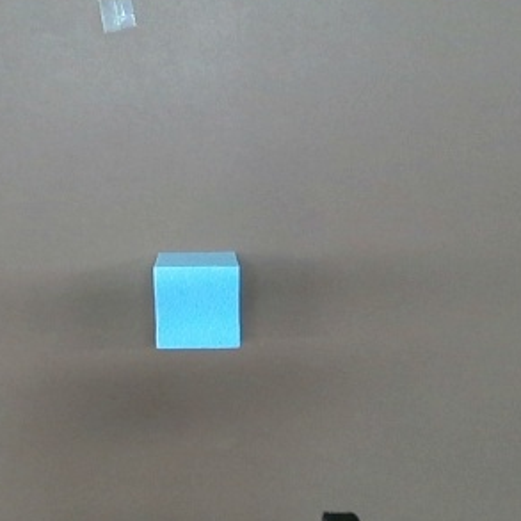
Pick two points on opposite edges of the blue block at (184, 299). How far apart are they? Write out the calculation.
Actual size ≈ 5.9 cm
Opposite edges: (155, 299), (239, 299)
Size in pixels = 239 − 155 = 84 px
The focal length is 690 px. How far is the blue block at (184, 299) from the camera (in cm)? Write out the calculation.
Distance from the camera = focal length × actual size / size in pixels = 690 × 5.9 / 84 = 48.5 cm
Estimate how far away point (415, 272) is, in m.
0.54
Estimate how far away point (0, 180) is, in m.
0.53
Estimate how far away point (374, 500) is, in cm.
58.1
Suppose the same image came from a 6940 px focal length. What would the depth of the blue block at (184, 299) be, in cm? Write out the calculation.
Distance from the camera = focal length × actual size / size in pixels = 6940 × 5.9 / 84 = 487.5 cm
